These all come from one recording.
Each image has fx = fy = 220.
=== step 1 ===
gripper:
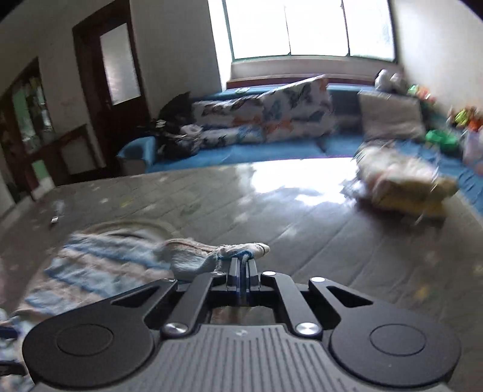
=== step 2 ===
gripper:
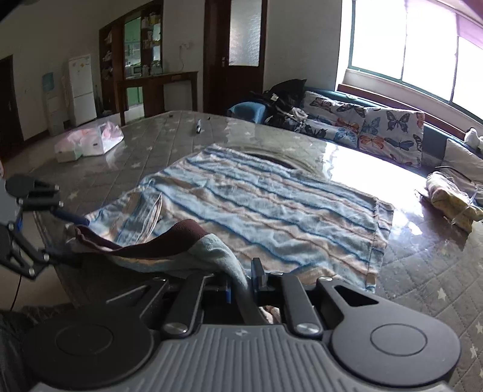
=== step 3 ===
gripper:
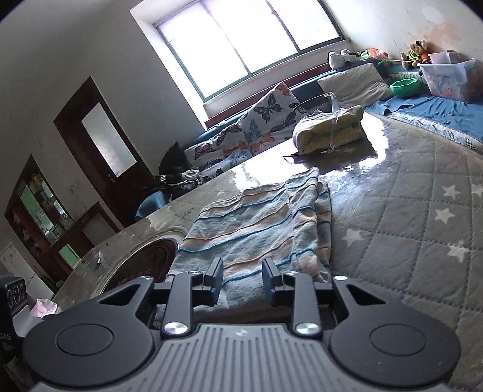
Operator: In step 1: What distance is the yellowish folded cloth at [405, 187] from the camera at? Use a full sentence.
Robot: The yellowish folded cloth at [405, 187] sits 0.25m from the camera.
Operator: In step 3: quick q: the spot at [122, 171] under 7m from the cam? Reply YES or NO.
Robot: YES
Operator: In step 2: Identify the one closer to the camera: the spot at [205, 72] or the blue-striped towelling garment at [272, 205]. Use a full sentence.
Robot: Between the spot at [205, 72] and the blue-striped towelling garment at [272, 205], the one closer to the camera is the blue-striped towelling garment at [272, 205].
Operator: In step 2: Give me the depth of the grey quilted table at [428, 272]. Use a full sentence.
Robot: The grey quilted table at [428, 272] is at a depth of 0.24m.
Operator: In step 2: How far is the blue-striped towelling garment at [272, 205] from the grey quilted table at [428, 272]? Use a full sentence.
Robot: A straight line from the blue-striped towelling garment at [272, 205] to the grey quilted table at [428, 272] would be 0.28m long.
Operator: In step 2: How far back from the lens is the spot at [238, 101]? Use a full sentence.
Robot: Seen from the camera, the spot at [238, 101] lies at a depth of 2.63m.
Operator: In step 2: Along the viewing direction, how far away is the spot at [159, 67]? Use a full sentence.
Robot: The distance between the lens and the spot at [159, 67] is 2.76m.
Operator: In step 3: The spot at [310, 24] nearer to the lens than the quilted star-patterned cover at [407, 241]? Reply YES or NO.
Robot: NO
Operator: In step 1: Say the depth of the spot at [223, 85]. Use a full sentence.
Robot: The distance between the lens and the spot at [223, 85] is 1.87m.
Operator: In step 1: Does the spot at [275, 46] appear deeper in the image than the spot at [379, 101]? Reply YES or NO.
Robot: YES
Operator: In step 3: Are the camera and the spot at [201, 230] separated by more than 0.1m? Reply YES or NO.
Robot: YES
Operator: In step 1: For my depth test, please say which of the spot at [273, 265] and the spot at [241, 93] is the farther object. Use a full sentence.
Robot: Measured from the camera, the farther of the spot at [273, 265] and the spot at [241, 93] is the spot at [241, 93].
